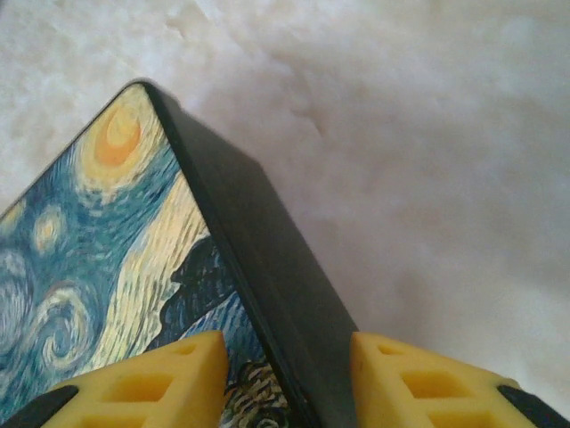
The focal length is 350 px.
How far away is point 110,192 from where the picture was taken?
0.426 feet

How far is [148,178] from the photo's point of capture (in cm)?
12.2

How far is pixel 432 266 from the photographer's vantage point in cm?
15.5

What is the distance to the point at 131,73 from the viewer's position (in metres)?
0.292

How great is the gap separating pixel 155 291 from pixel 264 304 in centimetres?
3.8

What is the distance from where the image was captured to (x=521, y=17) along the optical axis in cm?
16.0

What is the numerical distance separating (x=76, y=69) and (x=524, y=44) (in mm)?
364

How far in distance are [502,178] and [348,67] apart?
0.331ft

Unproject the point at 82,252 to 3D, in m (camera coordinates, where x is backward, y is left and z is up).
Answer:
(-0.130, 0.076, -0.013)

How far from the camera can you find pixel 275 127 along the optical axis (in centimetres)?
21.1

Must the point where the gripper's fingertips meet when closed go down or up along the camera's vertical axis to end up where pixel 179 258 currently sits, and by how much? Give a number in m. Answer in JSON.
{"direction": "up", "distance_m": 0.023}

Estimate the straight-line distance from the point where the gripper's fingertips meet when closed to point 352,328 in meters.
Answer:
0.069

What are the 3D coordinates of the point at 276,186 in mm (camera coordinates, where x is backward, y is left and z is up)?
(-201, 5, 18)

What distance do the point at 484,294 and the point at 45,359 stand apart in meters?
0.172

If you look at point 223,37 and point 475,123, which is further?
point 223,37

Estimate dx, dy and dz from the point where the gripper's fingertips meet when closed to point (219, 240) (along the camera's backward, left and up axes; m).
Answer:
(-0.009, 0.020, 0.029)

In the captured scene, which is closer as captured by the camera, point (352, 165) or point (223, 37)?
point (352, 165)

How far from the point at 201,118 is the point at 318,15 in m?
0.100

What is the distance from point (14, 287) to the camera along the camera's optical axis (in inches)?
5.75

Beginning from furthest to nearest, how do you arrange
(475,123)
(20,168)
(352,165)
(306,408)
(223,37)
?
(20,168) > (223,37) > (352,165) > (475,123) > (306,408)

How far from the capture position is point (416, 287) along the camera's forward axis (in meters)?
0.156

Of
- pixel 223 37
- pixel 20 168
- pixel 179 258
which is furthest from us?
pixel 20 168

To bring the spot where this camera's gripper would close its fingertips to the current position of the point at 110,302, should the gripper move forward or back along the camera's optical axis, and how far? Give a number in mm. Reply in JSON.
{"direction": "forward", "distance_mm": 25}

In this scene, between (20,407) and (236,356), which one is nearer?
(236,356)

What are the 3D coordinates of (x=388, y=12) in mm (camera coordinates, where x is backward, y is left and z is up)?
(-193, -57, 114)

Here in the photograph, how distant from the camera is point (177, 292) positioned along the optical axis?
10.5cm

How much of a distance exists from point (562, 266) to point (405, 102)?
0.100m
